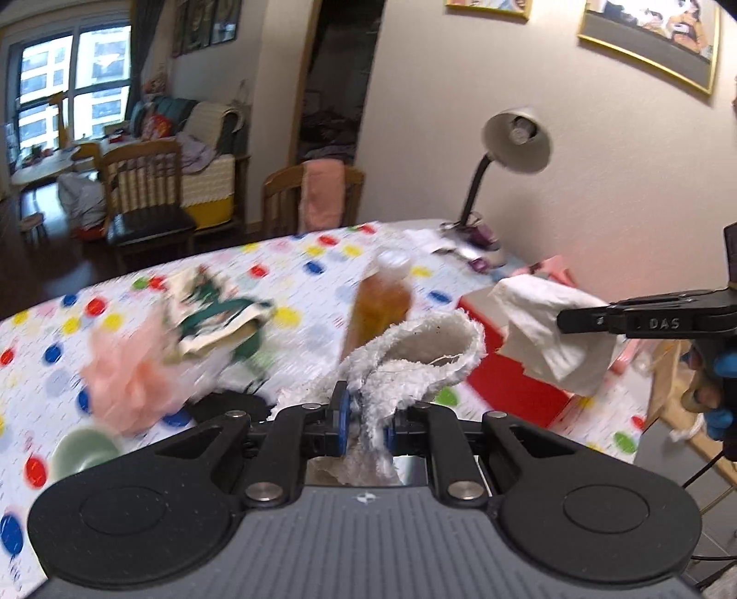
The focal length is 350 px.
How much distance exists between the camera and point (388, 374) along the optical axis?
123 mm

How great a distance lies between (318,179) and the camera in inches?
44.55

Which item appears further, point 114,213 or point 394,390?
point 114,213

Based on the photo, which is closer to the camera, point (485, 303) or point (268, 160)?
point (485, 303)

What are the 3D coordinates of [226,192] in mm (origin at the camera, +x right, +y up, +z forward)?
(-787, 642, 1778)

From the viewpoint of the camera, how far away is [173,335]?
1.147ft

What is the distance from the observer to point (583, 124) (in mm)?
635

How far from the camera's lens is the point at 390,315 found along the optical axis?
1.136 feet

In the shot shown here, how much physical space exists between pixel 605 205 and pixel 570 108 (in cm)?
25.9

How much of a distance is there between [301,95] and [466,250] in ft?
5.614

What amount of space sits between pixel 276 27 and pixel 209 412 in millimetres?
2079

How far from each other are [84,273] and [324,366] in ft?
6.448

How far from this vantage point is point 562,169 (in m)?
0.725

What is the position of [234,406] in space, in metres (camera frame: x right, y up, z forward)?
(-0.125, -0.096, 0.304)

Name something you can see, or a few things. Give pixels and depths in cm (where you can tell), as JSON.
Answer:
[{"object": "green-and-cream cloth", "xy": [217, 314], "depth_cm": 40.5}, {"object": "pink mesh puff", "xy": [134, 373]}, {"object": "spotted tablecloth", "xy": [295, 277], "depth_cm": 59.4}, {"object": "green bowl", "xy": [83, 452]}, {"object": "fluffy white towel", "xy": [415, 364], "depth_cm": 12.7}]

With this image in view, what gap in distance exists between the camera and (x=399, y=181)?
3.716 ft

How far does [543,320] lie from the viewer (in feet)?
0.744

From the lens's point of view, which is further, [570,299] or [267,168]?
[267,168]
